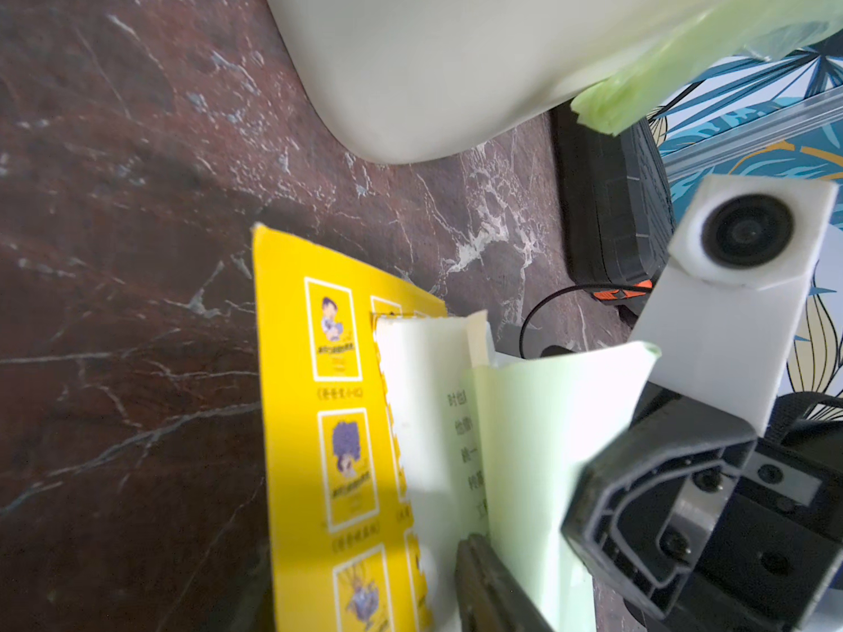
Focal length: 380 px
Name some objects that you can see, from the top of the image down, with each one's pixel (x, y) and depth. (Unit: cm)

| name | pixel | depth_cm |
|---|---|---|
| white plastic bin | [395, 81] | 15.2 |
| black case | [617, 208] | 39.1 |

